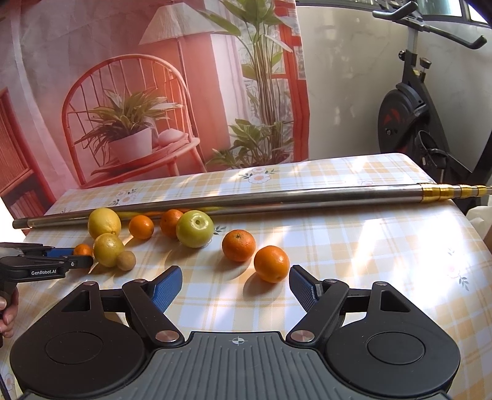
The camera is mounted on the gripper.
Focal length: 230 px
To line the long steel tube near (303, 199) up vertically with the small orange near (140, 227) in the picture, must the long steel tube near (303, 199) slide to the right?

no

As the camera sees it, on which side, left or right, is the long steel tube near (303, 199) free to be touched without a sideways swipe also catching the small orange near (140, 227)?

right

